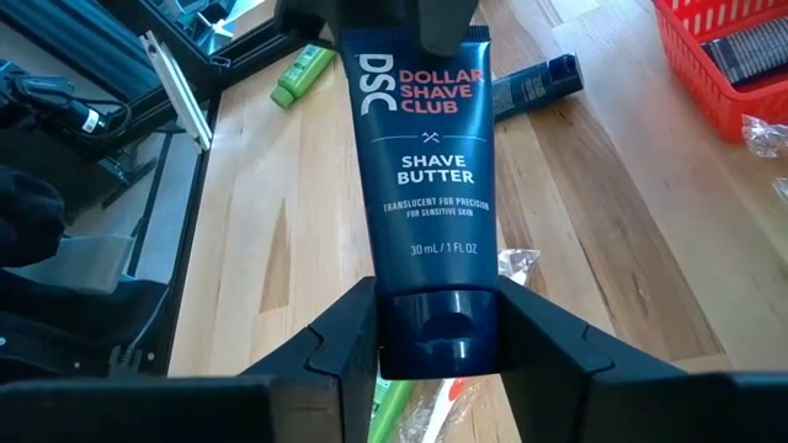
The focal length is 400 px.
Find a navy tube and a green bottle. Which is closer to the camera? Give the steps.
Navy tube: pixel (422, 99), depth ≈ 10.3 cm
Green bottle: pixel (299, 75), depth ≈ 44.4 cm
Depths: 10.3 < 44.4
Closer: navy tube
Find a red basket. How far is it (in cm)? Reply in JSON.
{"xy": [696, 20], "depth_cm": 26.1}
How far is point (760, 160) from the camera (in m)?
0.226
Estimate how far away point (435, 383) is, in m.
0.245
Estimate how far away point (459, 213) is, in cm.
9.4
